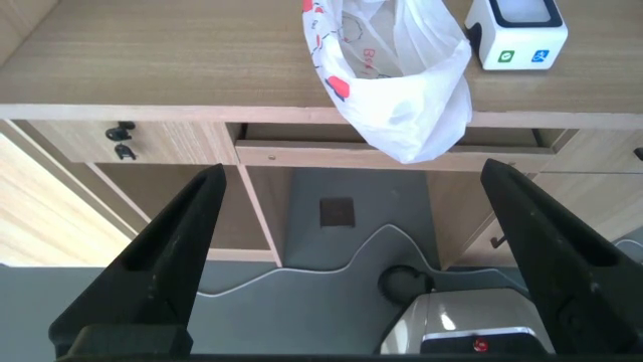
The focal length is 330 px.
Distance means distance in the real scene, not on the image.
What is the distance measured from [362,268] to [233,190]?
1.547 ft

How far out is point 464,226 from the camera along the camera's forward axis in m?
0.844

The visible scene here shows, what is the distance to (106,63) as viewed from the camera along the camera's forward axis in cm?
47.8

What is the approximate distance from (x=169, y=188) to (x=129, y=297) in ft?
2.855

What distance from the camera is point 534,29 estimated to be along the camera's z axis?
0.423 meters

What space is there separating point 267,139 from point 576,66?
18.49 inches

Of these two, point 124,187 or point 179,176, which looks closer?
point 124,187

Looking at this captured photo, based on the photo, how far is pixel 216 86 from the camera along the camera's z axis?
449mm

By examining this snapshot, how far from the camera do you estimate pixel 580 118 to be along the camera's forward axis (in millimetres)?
429

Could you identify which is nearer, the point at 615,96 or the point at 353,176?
the point at 615,96

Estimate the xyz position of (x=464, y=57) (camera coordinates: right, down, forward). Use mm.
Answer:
(183, -168, 416)

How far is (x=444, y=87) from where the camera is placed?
372 millimetres

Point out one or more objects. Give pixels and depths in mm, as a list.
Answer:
- bag (403, 81): 323 mm

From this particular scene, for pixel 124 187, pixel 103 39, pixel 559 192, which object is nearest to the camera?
pixel 103 39

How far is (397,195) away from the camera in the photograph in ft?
3.796

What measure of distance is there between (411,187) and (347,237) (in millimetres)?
302

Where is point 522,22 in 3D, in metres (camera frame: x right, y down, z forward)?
(0.265, -0.220, 0.428)

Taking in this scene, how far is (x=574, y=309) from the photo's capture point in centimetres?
8.2
